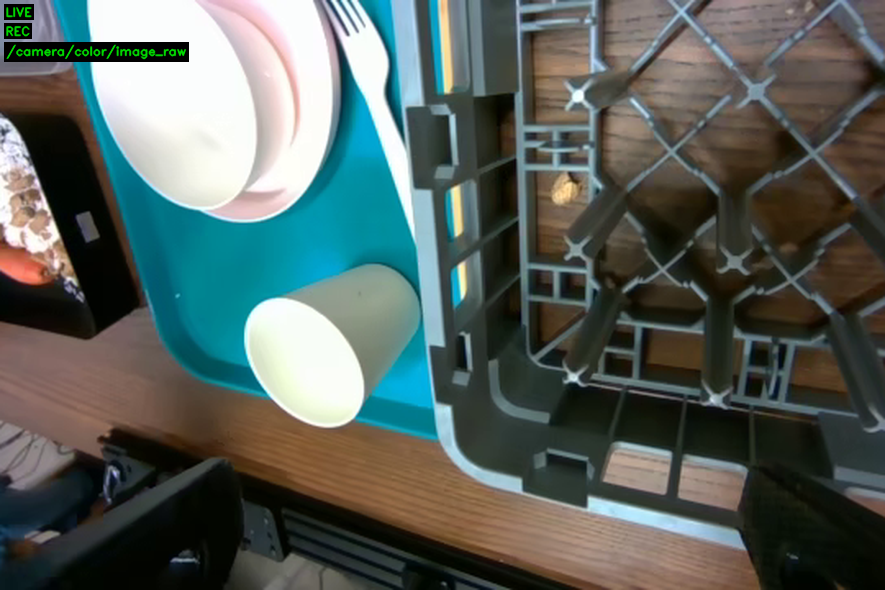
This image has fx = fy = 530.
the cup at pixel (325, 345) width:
7cm.
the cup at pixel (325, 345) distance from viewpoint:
27cm.
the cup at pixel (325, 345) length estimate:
10cm.
